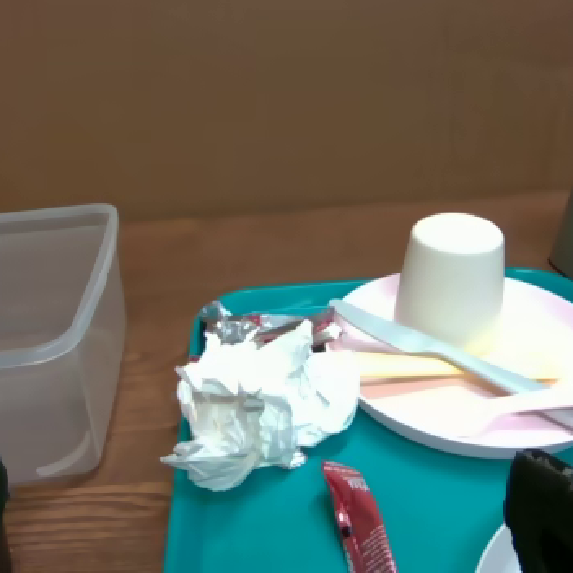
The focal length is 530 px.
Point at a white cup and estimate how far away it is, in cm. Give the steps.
Position in the image: (453, 274)
Endpoints: (441, 339), (466, 213)
Apparent size = sqrt((466 - 441)^2 + (339 - 213)^2) = 128 px
True size: about 8.5 cm
Depth = focal length * true size / apparent size = 530 * 8.5 / 128 = 35.2 cm
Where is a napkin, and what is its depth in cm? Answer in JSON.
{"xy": [267, 396], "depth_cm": 26.4}
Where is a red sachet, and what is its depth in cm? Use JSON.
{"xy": [358, 518], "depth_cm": 24.5}
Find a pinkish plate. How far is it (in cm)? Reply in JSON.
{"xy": [557, 344], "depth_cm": 36.3}
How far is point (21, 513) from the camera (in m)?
0.287
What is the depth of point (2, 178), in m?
0.586
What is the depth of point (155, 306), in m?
0.459
